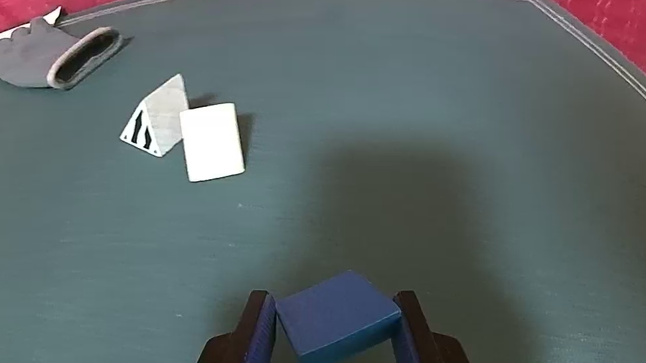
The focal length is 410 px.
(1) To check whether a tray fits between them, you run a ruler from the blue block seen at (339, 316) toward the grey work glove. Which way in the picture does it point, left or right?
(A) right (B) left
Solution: (B) left
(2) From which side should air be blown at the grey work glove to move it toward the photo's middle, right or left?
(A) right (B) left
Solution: (B) left
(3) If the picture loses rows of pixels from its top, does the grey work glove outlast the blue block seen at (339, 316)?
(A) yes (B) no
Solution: (B) no
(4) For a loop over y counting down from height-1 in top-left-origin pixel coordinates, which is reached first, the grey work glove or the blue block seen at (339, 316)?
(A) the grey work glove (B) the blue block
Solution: (B) the blue block
